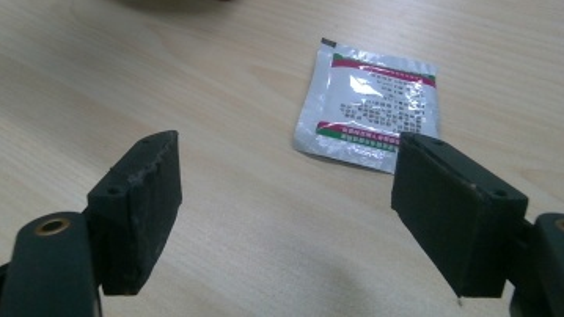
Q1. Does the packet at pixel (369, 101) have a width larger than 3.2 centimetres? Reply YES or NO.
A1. YES

